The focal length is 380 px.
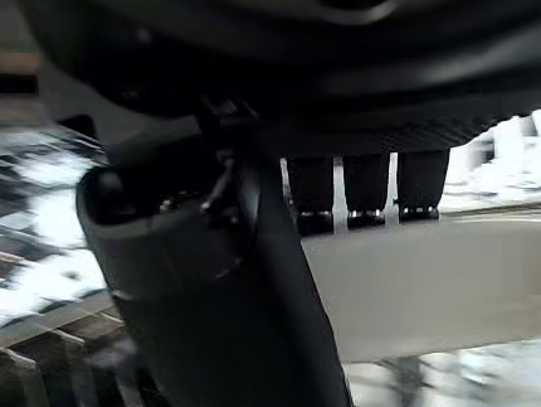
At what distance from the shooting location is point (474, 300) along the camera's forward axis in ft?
0.345

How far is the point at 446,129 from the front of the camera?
0.211 ft

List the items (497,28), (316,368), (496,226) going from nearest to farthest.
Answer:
(497,28), (316,368), (496,226)

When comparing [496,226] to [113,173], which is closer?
[113,173]

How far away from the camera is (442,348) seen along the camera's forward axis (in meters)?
0.112

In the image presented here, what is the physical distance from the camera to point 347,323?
101 millimetres

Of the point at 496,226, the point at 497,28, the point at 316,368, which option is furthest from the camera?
the point at 496,226

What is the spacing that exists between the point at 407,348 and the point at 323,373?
51 mm

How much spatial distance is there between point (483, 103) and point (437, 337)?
0.078m

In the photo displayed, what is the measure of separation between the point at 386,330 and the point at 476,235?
0.036m

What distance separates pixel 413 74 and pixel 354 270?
57 mm

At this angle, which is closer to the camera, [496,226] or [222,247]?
[222,247]

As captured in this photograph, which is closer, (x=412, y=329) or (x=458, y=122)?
(x=458, y=122)

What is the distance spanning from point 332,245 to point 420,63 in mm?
54

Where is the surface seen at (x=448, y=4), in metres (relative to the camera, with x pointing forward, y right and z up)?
(0.044, 0.020, 0.023)

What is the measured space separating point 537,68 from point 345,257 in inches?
2.30

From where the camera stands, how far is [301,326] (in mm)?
66

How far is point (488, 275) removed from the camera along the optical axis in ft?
0.335

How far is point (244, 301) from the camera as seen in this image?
0.197 feet

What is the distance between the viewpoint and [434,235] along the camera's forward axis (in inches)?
3.70

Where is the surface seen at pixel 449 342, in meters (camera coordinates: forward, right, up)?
(0.109, 0.056, -0.043)

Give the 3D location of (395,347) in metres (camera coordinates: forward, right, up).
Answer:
(0.107, 0.037, -0.043)

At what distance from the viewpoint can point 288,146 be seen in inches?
2.61
